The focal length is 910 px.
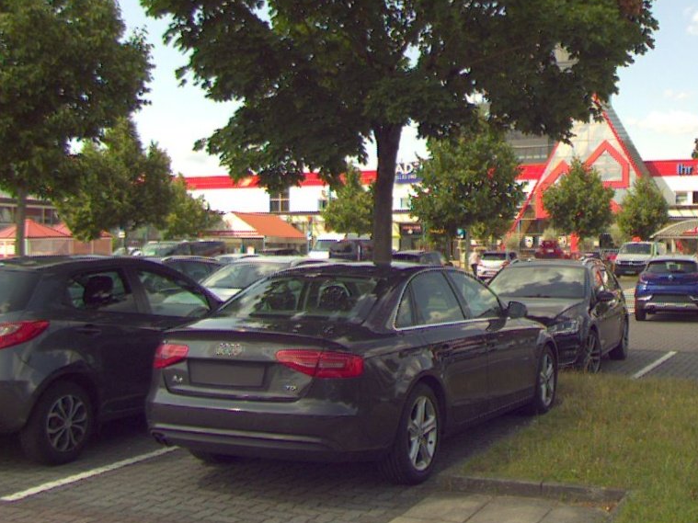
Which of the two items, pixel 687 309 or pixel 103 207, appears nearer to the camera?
pixel 687 309

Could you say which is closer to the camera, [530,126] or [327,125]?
[327,125]

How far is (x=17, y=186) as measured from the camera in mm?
13358

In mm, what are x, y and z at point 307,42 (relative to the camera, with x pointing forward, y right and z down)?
(10190, -450, -2359)

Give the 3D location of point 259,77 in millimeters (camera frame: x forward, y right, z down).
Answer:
(10006, -964, -1934)

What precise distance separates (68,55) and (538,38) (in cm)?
688

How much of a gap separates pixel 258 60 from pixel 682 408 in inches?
203

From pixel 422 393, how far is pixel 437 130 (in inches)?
138

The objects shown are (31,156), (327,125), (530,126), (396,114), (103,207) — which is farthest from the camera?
(103,207)

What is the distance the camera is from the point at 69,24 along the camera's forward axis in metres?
12.8

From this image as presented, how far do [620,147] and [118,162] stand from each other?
162 feet

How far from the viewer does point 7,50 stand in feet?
41.2

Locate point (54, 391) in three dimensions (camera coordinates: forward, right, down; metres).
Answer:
(6.83, -2.12, 0.90)

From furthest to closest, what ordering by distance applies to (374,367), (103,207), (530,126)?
(103,207) → (530,126) → (374,367)

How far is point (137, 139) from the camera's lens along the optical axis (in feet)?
115

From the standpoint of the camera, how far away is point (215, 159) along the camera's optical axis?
11.4 metres

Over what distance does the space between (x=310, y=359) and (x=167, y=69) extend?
4965mm

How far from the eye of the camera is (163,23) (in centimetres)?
935

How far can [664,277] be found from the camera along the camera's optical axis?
2084 cm

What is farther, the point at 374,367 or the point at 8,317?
the point at 8,317

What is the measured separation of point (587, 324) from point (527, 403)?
10.5ft

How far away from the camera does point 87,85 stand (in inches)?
493

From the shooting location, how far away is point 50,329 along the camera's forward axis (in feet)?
21.8
